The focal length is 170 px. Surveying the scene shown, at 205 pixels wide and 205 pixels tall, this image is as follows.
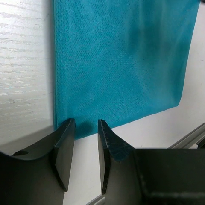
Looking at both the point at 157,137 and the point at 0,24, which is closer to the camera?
the point at 0,24

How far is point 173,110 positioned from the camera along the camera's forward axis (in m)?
0.300

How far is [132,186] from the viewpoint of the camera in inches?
1.47

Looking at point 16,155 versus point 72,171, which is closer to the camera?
point 16,155

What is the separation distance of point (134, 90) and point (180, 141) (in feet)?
0.702

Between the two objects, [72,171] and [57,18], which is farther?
[72,171]

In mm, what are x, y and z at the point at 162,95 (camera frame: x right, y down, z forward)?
(89, -11, 257)

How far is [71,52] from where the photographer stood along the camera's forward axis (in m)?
0.137

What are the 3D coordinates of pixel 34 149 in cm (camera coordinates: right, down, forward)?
(-3.2, 2.3, 7.7)

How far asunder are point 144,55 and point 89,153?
13.3 centimetres

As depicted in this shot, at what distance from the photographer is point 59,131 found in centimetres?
10.9

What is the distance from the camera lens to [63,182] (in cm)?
9.4

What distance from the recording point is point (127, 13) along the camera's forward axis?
0.566ft

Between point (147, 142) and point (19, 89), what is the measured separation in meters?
0.205

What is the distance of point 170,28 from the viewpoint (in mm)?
239

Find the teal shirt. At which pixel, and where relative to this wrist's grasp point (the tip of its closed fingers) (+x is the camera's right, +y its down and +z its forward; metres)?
(124,64), offset (0.039, -0.060, 0.036)

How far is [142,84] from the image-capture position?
21.4cm

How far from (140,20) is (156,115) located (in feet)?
0.450
